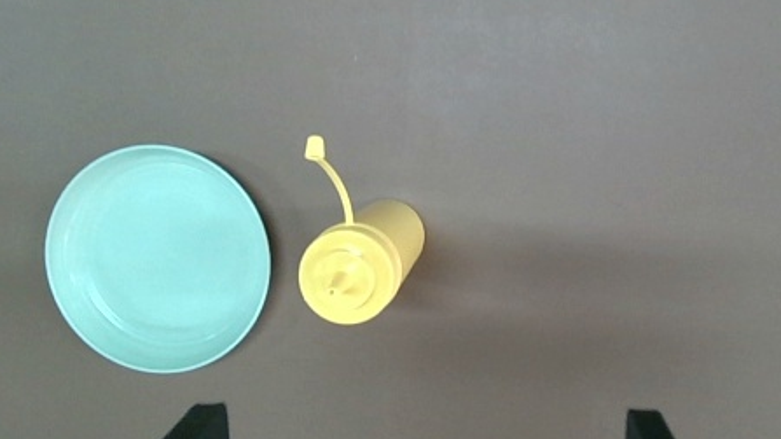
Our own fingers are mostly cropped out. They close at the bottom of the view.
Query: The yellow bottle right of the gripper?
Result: No
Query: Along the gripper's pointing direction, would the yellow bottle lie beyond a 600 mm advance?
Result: No
